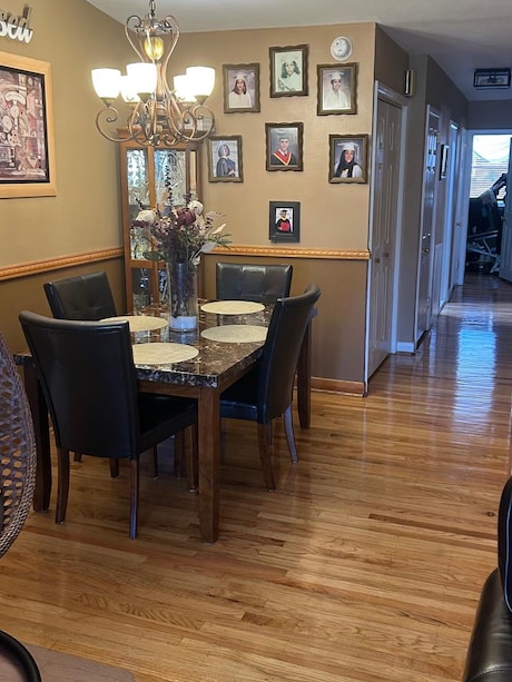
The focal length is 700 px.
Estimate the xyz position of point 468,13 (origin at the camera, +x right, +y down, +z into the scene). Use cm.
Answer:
(125, -193, 409)

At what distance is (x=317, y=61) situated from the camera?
171 inches

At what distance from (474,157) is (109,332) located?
1014cm

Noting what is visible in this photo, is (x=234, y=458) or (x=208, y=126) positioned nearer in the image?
(x=234, y=458)

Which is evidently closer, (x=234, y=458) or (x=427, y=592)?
(x=427, y=592)

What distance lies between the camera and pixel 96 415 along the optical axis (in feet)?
8.80

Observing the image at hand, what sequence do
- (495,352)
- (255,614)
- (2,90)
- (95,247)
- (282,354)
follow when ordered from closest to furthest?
1. (255,614)
2. (282,354)
3. (2,90)
4. (95,247)
5. (495,352)

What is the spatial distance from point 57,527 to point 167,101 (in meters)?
1.99

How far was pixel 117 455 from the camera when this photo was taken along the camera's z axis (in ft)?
9.02

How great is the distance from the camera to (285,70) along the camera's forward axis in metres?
4.43

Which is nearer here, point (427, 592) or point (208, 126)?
point (427, 592)

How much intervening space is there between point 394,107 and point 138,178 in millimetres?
1885

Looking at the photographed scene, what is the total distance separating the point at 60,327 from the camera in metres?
2.52

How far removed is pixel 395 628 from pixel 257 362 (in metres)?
1.30

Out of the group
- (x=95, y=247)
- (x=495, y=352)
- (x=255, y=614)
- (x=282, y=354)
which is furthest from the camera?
(x=495, y=352)

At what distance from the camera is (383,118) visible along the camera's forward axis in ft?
15.2

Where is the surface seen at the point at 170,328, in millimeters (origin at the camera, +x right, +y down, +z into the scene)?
(-406, -58, 3353)

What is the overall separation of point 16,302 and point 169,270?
3.67ft

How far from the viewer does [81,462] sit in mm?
3665

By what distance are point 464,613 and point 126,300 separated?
334 cm

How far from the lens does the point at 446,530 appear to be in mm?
2876

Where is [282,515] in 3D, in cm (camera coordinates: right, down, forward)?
(11, 76, 302)

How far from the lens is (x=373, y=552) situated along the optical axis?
8.91ft
